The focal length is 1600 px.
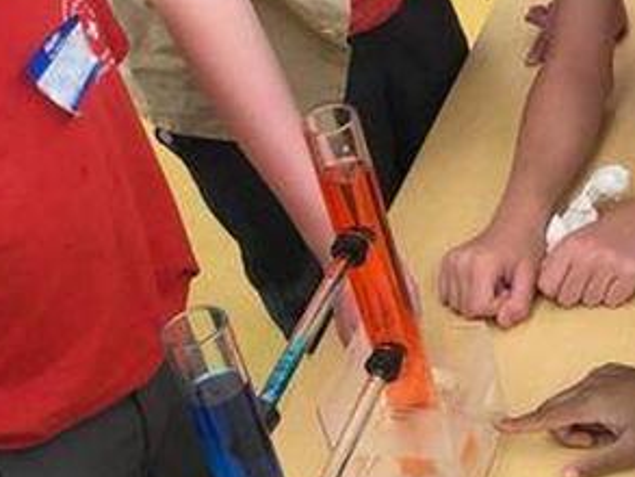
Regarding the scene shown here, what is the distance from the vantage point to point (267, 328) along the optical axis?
2367 mm

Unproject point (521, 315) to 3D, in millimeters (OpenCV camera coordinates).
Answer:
(153, 58, 1193)

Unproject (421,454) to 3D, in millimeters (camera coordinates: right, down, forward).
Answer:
(70, 145, 1068)

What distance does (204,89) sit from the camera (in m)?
1.32

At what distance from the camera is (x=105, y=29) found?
130 centimetres

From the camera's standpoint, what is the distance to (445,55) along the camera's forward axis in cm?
161

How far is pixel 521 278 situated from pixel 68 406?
37cm

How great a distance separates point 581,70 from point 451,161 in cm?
14

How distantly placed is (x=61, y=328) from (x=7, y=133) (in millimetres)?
172

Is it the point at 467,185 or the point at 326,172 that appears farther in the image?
the point at 467,185

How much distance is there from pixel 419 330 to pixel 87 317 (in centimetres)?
31

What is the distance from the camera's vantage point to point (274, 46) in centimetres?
144

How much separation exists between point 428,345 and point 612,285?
146 millimetres

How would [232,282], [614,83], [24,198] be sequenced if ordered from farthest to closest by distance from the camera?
[232,282], [614,83], [24,198]

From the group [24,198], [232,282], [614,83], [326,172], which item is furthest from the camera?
[232,282]

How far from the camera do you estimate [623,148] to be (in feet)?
4.41

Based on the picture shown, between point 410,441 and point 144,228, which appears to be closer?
point 410,441

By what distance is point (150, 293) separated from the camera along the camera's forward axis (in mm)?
1318

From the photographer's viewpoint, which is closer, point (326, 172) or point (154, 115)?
point (326, 172)

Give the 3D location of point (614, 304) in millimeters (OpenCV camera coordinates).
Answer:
(222, 49, 1182)

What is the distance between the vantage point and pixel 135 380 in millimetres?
1323

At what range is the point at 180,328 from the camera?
2.66ft

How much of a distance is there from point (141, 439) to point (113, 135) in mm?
260
